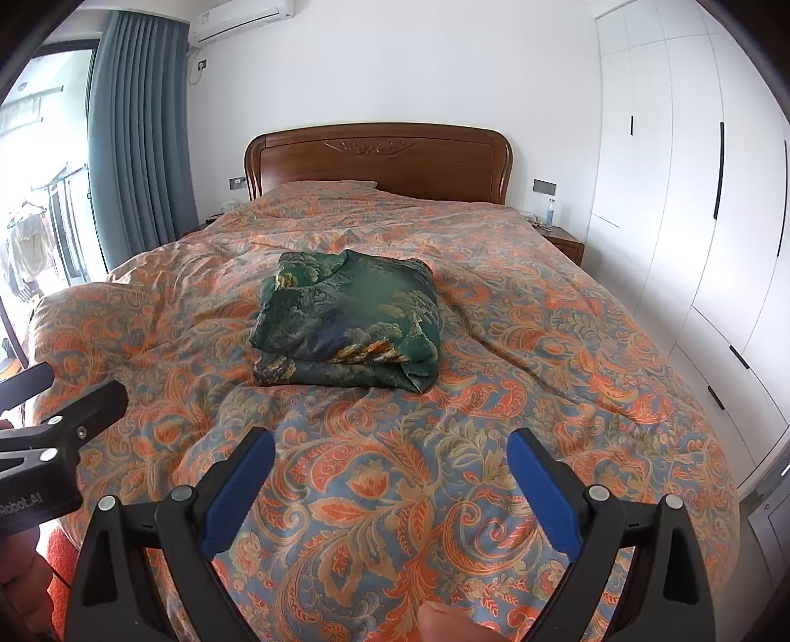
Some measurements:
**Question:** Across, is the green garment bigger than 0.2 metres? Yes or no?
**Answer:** Yes

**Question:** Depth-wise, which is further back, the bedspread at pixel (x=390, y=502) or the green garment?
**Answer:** The green garment

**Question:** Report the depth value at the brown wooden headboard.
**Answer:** 1.71 metres

